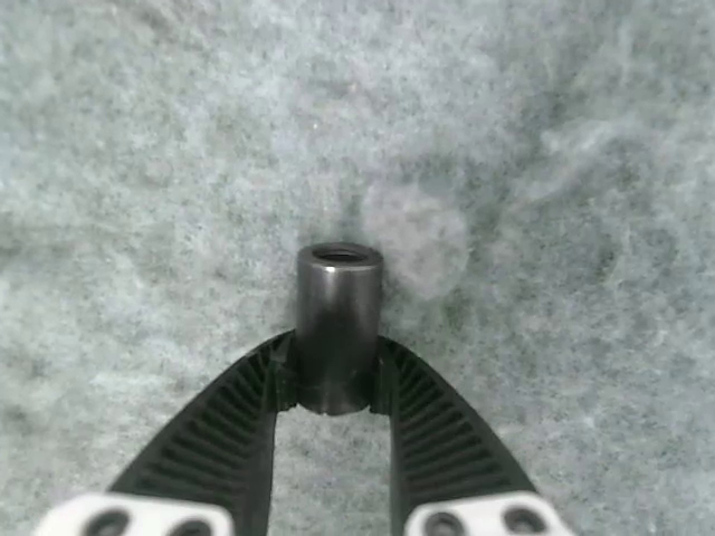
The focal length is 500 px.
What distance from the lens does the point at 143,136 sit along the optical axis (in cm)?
12.2

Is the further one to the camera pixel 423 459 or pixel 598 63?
pixel 598 63

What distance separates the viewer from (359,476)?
13.5 centimetres

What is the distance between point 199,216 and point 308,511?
8.3 cm

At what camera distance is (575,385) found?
0.434ft

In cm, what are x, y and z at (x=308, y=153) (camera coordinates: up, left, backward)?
(2.8, 1.5, -12.3)

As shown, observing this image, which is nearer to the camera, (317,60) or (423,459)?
(423,459)

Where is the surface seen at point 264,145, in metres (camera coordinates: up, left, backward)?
(0.030, 0.025, -0.123)

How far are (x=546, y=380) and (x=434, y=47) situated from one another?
0.088m

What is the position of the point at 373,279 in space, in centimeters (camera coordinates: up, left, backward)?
(-0.2, -0.1, -11.0)

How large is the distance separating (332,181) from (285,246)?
0.066 ft

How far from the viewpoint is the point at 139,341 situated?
0.422ft

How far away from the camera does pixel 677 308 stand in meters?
0.130

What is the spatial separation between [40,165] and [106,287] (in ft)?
0.108

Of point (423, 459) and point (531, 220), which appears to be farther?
point (531, 220)

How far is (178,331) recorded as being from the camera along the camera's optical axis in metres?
0.129

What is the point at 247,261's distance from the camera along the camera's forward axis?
12.7 centimetres

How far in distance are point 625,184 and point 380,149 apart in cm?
6.1

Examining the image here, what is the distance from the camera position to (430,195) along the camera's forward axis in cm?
12.5

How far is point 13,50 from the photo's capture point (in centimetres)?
11.9

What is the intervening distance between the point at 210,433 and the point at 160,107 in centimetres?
7.8
